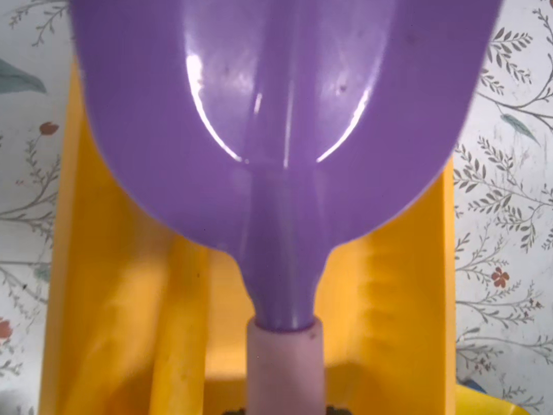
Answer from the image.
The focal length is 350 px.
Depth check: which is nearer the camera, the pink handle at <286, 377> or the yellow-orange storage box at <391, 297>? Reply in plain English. The pink handle, it seems.
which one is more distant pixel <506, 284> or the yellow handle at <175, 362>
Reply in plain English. Pixel <506, 284> is deeper.
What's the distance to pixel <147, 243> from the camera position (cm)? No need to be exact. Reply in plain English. That's 18 cm.
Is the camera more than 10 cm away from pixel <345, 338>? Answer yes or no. Yes
